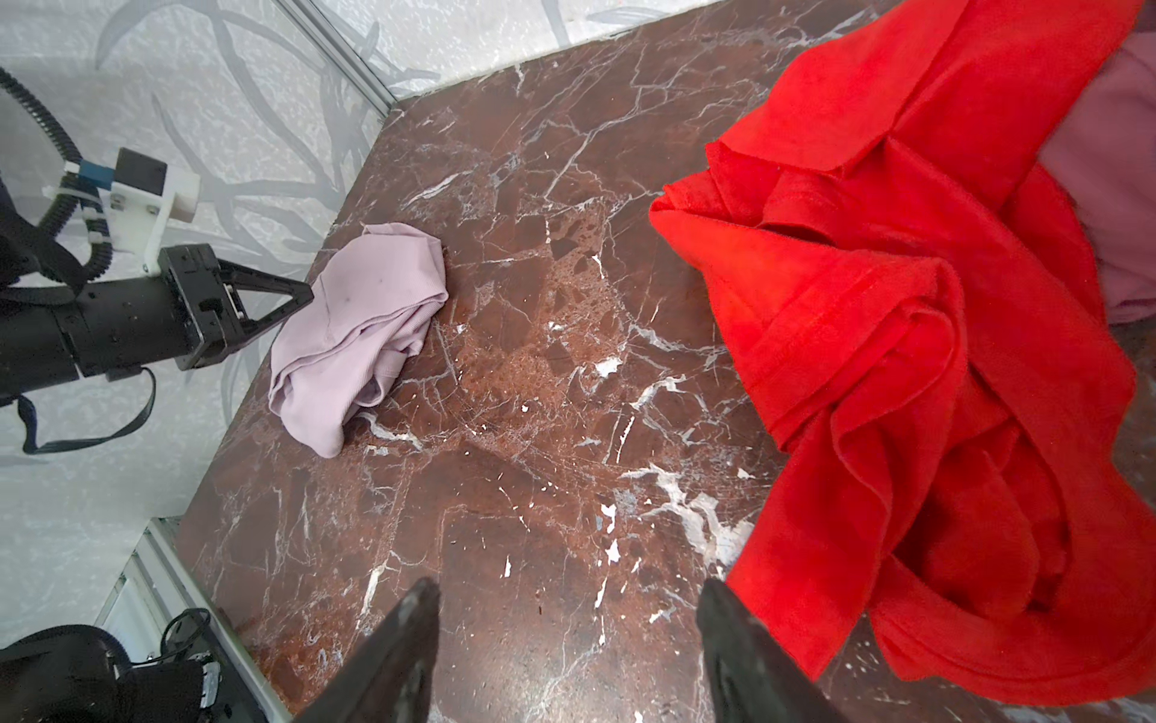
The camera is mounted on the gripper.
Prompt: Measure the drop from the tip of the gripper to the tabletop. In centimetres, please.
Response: 17.7

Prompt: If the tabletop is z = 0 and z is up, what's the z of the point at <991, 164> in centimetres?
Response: 6.0

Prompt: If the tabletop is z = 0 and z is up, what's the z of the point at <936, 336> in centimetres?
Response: 9.1

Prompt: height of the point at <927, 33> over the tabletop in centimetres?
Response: 9.6

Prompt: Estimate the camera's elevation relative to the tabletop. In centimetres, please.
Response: 27.1

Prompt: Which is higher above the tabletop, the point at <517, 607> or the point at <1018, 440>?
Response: point at <1018, 440>

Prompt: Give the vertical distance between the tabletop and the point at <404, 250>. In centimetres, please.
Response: 3.6

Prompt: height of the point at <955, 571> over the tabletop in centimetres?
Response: 4.5

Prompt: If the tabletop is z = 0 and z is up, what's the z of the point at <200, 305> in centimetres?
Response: 17.6

